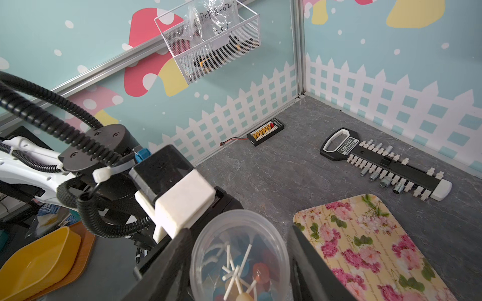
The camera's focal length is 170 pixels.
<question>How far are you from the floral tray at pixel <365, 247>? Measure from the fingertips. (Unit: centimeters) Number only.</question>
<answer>42.7</answer>
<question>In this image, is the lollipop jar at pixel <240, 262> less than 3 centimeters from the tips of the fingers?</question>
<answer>Yes</answer>
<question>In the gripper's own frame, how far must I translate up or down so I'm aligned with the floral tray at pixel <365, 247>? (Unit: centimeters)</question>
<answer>down: 26.6</answer>
